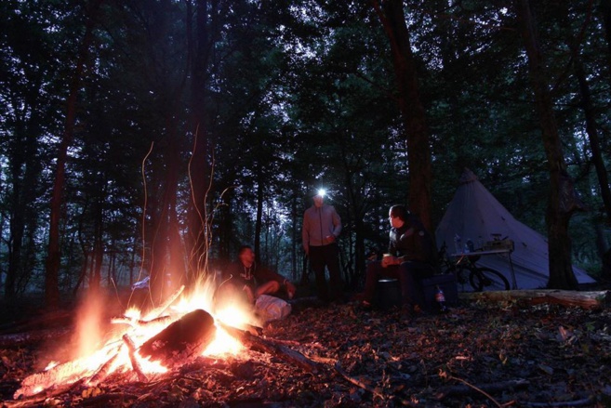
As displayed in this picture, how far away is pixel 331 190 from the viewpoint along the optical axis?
16391mm

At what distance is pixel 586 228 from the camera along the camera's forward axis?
21812mm

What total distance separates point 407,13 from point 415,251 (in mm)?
7783

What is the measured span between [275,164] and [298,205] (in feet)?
19.8

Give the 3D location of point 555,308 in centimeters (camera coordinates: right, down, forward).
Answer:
(357, 149, 496)

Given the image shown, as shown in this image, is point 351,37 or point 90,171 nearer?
point 351,37

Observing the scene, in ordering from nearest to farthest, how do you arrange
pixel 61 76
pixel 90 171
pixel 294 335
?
pixel 294 335
pixel 61 76
pixel 90 171

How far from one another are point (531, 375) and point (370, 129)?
33.9ft

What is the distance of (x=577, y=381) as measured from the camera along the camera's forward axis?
2457 mm

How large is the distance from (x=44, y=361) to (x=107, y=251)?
1242 cm

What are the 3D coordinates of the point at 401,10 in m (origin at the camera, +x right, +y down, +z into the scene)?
(2.19, -4.42, 7.95)

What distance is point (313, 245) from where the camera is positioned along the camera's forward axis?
6.95 metres

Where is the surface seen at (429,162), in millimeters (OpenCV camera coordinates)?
(2612, -884, 7340)

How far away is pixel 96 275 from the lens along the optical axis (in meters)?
14.0

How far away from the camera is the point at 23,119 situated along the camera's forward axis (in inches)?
483

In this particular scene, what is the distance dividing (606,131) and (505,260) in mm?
4654

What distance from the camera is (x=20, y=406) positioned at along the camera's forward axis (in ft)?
8.11

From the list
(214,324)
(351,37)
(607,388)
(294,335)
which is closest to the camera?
(607,388)

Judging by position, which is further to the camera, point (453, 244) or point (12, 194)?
point (12, 194)

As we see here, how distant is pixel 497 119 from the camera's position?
46.5 ft

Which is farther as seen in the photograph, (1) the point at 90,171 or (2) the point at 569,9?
(1) the point at 90,171

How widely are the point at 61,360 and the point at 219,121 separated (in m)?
12.1

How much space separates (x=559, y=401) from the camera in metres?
2.16
